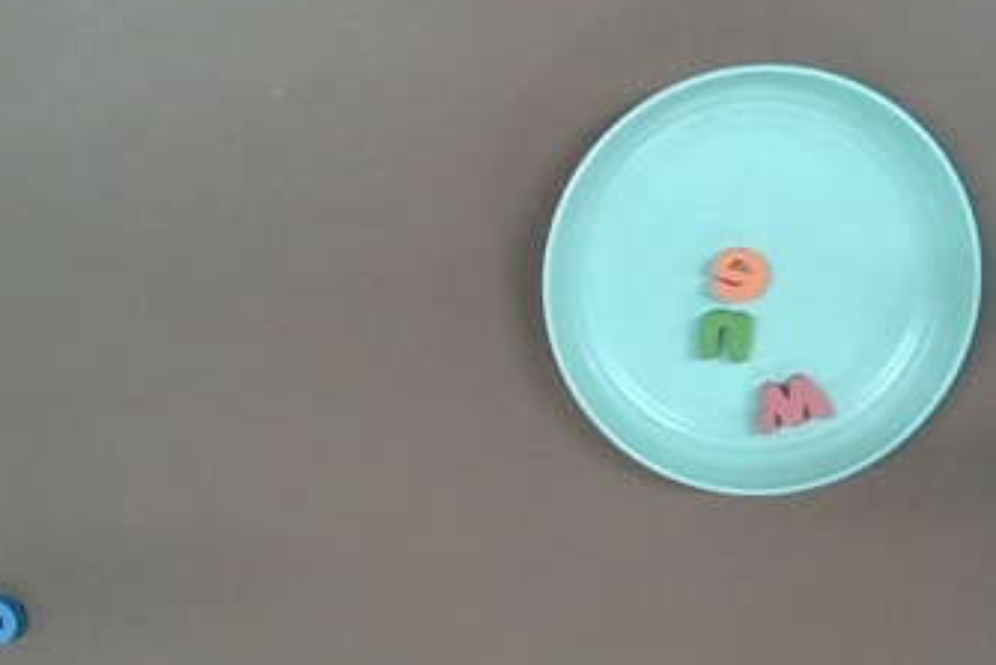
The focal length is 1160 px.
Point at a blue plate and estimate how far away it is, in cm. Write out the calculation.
Location: (788, 162)
Edges: (544, 280), (979, 280)
Size in the image = 979 - 544 = 435 px
True size ≈ 19.7 cm
Depth = focal length × true size / size in the image = 1160 × 19.7 / 435 = 52.5 cm
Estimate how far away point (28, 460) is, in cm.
57.4
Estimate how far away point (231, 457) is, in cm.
57.2
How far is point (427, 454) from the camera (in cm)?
56.9
